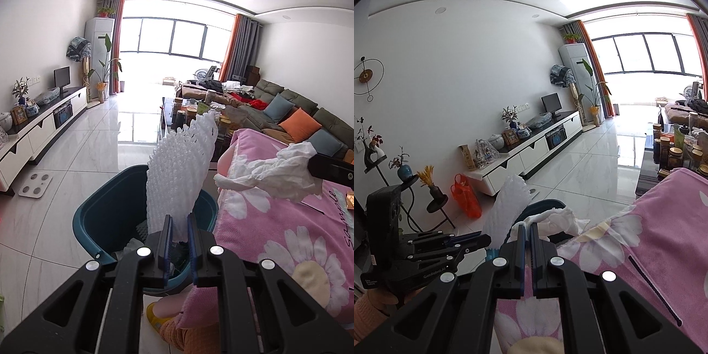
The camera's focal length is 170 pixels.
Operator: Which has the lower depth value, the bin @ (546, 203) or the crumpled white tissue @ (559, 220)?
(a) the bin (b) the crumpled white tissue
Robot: (b)
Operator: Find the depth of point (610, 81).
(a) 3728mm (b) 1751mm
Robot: (a)
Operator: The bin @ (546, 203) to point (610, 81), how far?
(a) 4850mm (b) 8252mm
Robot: (a)
